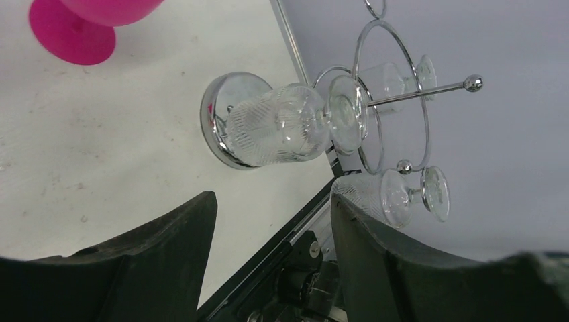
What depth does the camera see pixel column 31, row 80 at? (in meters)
0.273 m
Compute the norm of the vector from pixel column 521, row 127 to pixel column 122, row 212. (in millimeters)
586 mm
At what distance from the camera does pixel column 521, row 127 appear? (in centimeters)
45.6 cm
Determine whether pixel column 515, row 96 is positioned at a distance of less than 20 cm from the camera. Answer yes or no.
no
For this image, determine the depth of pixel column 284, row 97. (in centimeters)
23.7 cm
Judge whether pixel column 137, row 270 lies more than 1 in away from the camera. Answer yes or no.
yes
